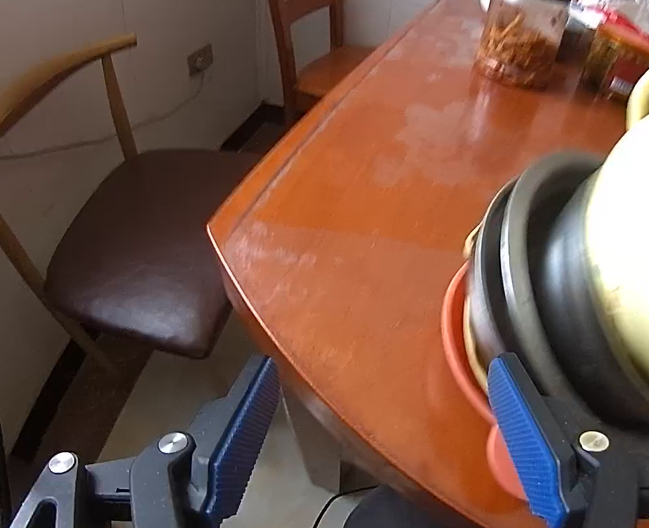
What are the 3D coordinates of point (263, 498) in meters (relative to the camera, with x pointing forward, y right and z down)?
(0.788, -0.152, 0.513)

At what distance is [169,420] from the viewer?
35.33 inches

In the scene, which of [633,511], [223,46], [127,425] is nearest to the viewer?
[633,511]

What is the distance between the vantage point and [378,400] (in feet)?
0.61

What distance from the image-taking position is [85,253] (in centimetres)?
65.8

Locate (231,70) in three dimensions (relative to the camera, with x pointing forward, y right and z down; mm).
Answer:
(1266, -337, -653)

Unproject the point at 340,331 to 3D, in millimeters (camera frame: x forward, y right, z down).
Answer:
(212, 8, 36)

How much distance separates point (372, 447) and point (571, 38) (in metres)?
0.60

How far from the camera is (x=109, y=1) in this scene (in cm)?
68.8

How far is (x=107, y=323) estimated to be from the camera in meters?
0.59

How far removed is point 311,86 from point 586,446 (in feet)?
3.80

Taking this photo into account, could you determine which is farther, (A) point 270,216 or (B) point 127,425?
(B) point 127,425

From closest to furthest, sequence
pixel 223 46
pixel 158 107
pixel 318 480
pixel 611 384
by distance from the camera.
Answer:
pixel 611 384
pixel 318 480
pixel 158 107
pixel 223 46

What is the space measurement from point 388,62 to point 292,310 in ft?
1.16

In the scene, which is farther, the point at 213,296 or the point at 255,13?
the point at 255,13

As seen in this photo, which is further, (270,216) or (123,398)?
(123,398)

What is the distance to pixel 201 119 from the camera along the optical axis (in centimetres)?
122.7

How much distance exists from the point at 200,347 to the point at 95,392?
0.59m

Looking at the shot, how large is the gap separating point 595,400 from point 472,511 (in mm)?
80

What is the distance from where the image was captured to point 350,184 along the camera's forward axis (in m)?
0.29

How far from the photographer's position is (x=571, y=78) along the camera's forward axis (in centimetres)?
45.6

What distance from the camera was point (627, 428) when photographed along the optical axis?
0.11 m

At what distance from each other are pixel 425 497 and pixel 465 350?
0.235ft
